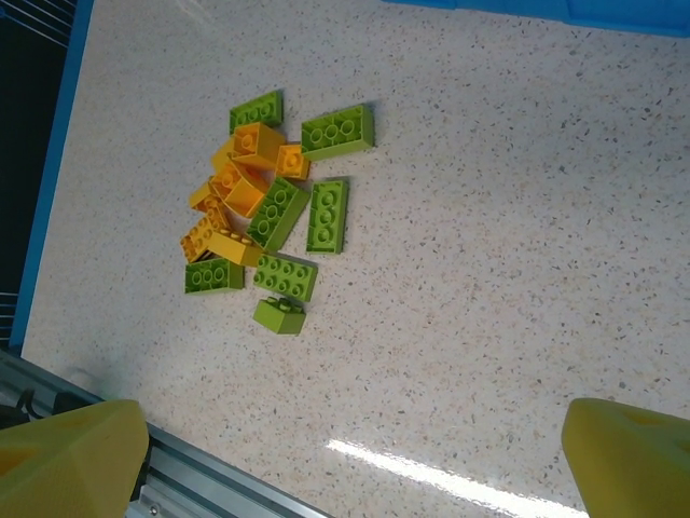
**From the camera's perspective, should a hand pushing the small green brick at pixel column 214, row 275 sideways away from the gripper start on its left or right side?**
Right.

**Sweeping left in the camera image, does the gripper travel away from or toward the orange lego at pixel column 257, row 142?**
Toward.

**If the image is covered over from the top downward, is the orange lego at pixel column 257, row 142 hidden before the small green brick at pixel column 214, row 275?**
Yes.

